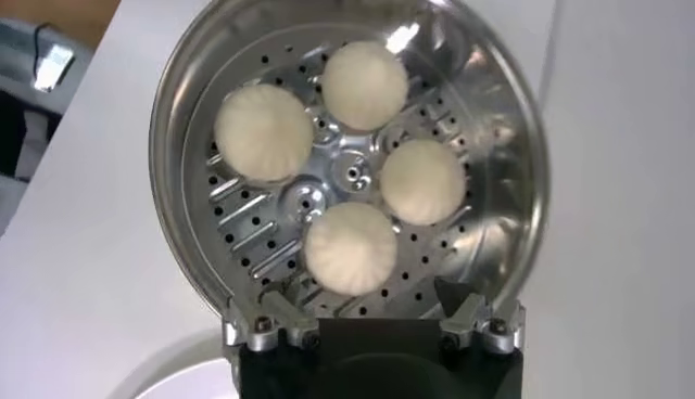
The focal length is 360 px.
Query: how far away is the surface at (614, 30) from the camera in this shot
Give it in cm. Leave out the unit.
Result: 63.7
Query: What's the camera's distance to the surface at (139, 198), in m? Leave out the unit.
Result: 0.405
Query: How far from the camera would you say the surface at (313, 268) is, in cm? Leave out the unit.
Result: 28.3
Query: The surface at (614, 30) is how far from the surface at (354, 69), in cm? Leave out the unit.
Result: 61.1
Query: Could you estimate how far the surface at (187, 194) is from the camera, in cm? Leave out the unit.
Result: 25.5
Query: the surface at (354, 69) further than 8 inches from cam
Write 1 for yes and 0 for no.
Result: 1
